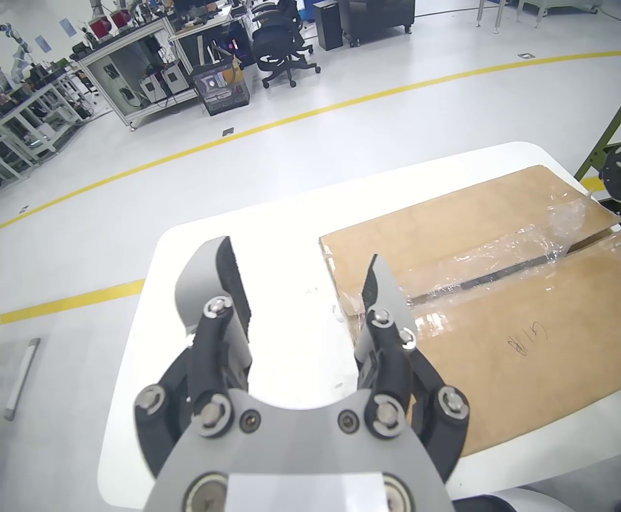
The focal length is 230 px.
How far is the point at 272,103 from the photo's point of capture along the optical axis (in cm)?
235.3

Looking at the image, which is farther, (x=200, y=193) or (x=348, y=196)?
(x=200, y=193)

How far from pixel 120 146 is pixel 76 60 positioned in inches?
37.71

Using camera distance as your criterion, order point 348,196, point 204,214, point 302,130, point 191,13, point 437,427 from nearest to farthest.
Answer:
point 437,427
point 348,196
point 204,214
point 302,130
point 191,13

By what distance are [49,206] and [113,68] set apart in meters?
1.720

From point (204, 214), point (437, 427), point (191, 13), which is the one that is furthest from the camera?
point (191, 13)

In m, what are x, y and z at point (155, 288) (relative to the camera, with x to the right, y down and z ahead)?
(-0.352, 0.071, 0.541)

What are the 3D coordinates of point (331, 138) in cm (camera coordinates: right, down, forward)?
(21.9, -92.9, 176.9)

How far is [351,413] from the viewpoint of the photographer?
0.061 m

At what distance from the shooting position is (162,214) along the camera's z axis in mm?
1724

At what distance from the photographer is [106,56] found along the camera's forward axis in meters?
2.316

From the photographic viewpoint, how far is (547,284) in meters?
0.207

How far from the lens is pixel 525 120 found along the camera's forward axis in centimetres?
141.7

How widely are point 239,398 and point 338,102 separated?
2497 mm

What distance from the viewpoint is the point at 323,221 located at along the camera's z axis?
53.2 centimetres

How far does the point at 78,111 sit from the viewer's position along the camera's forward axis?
3765 mm

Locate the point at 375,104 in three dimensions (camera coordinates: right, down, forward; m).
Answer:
(0.605, -1.303, 1.902)

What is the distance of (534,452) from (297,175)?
5.334 ft

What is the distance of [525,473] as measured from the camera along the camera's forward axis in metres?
0.244

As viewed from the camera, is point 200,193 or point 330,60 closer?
point 200,193

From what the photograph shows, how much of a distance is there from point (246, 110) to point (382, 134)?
5.051 feet

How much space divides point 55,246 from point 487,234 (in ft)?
9.316

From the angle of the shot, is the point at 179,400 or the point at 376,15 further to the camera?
the point at 376,15
